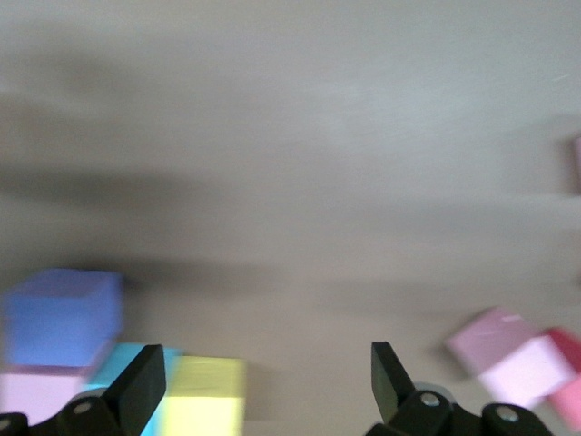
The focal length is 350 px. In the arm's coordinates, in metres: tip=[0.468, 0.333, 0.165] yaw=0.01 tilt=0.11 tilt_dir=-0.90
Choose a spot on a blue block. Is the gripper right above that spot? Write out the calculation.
Blue block: pixel (61, 313)
Spot straight below the gripper: (267, 247)
Error right in the picture ≈ -0.157 m
Error up in the picture ≈ -0.031 m
Picture right, in the arm's axes = (cos(yaw), sin(yaw)) = (cos(0.01), sin(0.01)) = (1.000, 0.010)
Picture up, in the arm's axes = (-sin(yaw), cos(yaw)) = (-0.010, 1.000)
Move = error right × picture right + error up × picture up = -0.157 × (1.000, 0.010) + (-0.031) × (-0.010, 1.000) = (-0.157, -0.033) m
Goal = tip + move = (0.468, 0.333) + (-0.157, -0.033) = (0.311, 0.300) m
Length of the move = √((-0.157)² + (-0.033)²) = 0.160 m
Lined up (within 0.02 m)? 0.160 ≥ 0.02, so no
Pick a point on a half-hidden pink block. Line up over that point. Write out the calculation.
Half-hidden pink block: pixel (497, 333)
Spot straight below the gripper: (267, 247)
Error right in the picture ≈ 0.220 m
Error up in the picture ≈ -0.086 m
Picture right, in the arm's axes = (cos(yaw), sin(yaw)) = (cos(0.01), sin(0.01)) = (1.000, 0.010)
Picture up, in the arm's axes = (-sin(yaw), cos(yaw)) = (-0.010, 1.000)
Move = error right × picture right + error up × picture up = 0.220 × (1.000, 0.010) + (-0.086) × (-0.010, 1.000) = (0.221, -0.084) m
Goal = tip + move = (0.468, 0.333) + (0.221, -0.084) = (0.689, 0.249) m
Length of the move = √(0.221² + (-0.084)²) = 0.236 m
Lined up already (within 0.02 m)? 0.236 ≥ 0.02, so no
